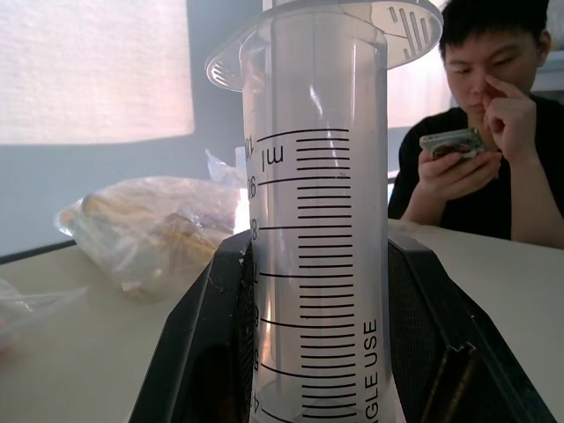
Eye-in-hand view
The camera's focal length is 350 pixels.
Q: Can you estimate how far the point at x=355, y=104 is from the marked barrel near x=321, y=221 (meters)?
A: approximately 0.029 meters
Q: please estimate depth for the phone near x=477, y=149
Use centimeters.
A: approximately 49.4 centimeters
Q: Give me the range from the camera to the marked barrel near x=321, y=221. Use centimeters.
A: approximately 7.8 centimeters
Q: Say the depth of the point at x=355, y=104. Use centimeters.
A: approximately 8.1 centimeters
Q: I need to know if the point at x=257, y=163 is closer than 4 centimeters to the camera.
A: no
